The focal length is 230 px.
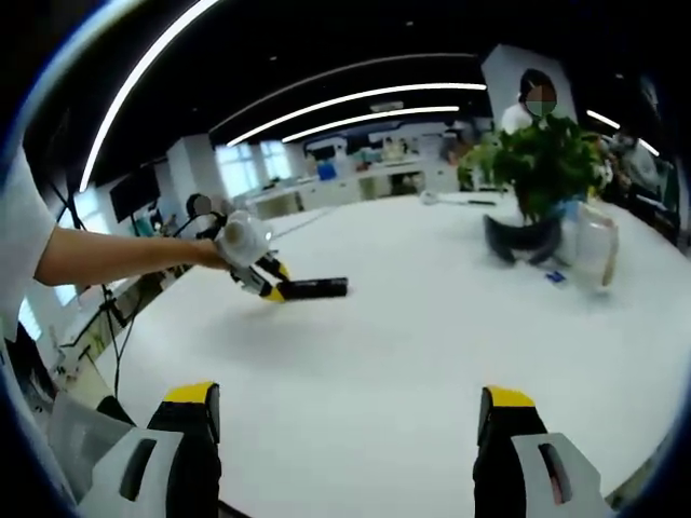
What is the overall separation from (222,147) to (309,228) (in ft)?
12.89

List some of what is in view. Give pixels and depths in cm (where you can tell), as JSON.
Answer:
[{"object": "plant", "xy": [540, 173]}, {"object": "remote", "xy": [315, 287], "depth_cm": 41.6}]

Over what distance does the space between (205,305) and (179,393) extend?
504 millimetres

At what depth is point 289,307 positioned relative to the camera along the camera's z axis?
1.349 feet

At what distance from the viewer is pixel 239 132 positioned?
3.47 m

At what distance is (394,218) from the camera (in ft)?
2.42

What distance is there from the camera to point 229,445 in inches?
7.17

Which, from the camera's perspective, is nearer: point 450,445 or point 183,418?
point 183,418

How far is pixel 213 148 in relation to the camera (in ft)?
10.04

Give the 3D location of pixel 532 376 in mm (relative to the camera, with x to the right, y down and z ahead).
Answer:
(208, 110, 175)

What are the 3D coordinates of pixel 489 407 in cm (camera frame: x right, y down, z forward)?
(6.0, 5.5, 7.1)

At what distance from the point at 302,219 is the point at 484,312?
35.85 inches

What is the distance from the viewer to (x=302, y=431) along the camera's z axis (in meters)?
0.20

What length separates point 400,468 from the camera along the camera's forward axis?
0.14m

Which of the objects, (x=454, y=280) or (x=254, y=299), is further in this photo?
(x=254, y=299)

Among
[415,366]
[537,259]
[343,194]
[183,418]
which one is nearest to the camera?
[183,418]

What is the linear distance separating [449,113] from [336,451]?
5.00 m

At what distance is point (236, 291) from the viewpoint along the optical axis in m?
0.52
